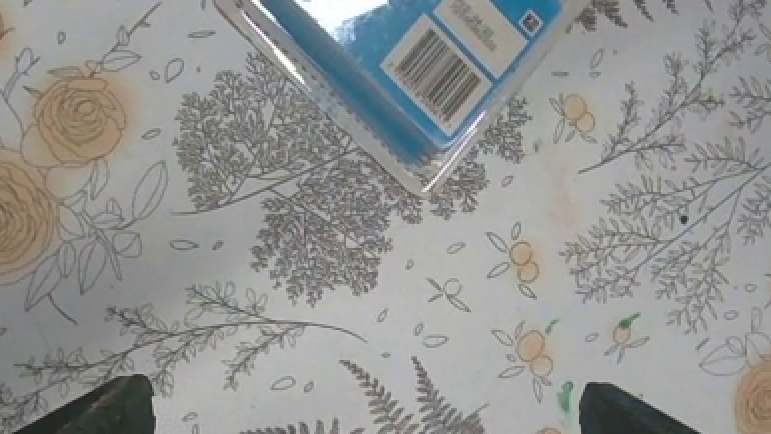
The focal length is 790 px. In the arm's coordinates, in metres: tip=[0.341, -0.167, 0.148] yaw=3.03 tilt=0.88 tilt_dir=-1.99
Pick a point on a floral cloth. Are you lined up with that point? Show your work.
Floral cloth: at (34, 185)
Spot straight below the gripper: (237, 336)
Offset right in the image ≈ -0.064 m
Offset up in the image ≈ 0.049 m
Image right, in the arm's axes = (cos(yaw), sin(yaw)) = (cos(3.03), sin(3.03)) = (-0.994, 0.111)
Image up, in the arm's axes = (-sin(yaw), cos(yaw)) = (-0.111, -0.994)
Move = offset right * image right + offset up * image up = -0.064 * (-0.994, 0.111) + 0.049 * (-0.111, -0.994) = (0.058, -0.056) m
New position = tip + move = (0.341, -0.167) + (0.058, -0.056) = (0.399, -0.223) m
Length of the move = sqrt(0.058^2 + (-0.056)^2) = 0.081 m
Lined up (within 0.02 m)? 0.081 >= 0.02, so no
